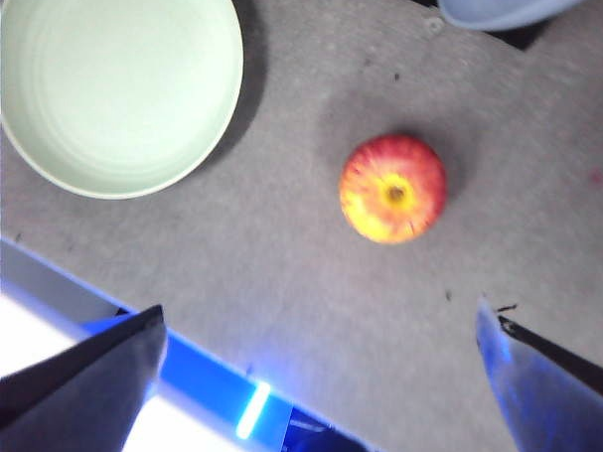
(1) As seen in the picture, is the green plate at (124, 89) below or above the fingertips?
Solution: above
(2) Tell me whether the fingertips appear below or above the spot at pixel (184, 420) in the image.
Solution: above
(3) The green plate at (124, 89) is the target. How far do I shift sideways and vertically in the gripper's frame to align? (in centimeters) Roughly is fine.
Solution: 15 cm left; 5 cm up
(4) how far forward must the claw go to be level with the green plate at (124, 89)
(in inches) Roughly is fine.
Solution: about 10 in
